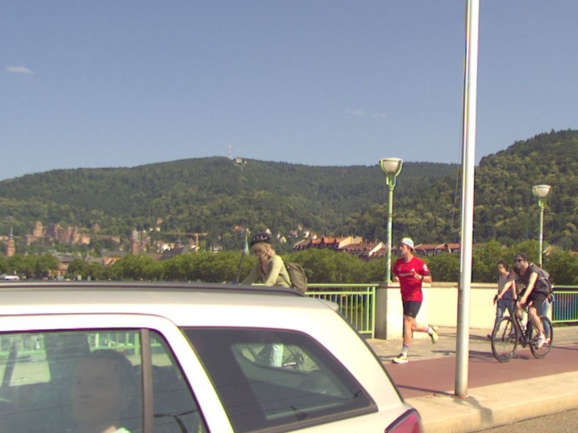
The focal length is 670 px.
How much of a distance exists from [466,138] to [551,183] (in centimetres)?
989

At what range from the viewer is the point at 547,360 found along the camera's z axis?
1016 cm

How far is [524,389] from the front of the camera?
777cm

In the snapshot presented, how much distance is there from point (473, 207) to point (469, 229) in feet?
0.82

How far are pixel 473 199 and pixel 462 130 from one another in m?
0.76

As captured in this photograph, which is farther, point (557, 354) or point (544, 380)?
point (557, 354)

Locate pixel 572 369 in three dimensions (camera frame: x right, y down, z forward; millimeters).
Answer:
(4190, 2132, 9416)

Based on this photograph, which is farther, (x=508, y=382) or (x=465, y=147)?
(x=508, y=382)

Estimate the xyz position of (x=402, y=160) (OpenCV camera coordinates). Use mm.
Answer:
(2338, -1055, 13332)

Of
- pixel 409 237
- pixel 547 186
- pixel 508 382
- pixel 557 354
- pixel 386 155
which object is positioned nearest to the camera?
pixel 508 382

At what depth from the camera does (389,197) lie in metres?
13.3

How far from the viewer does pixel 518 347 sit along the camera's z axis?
1043 cm

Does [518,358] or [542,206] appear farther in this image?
[542,206]

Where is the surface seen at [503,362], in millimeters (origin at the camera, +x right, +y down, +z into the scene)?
(3325, 2123, 9871)

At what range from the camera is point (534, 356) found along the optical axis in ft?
34.7

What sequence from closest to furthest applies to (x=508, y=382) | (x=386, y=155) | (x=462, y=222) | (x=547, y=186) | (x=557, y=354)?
(x=462, y=222)
(x=508, y=382)
(x=557, y=354)
(x=386, y=155)
(x=547, y=186)

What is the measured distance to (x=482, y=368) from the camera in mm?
9302

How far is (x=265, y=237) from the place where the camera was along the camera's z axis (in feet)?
24.1

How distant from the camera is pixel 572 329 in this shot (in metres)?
15.9

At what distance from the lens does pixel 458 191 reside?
7.57 m

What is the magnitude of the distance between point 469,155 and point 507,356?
13.2ft

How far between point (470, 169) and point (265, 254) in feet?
8.21

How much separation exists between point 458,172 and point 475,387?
2514mm
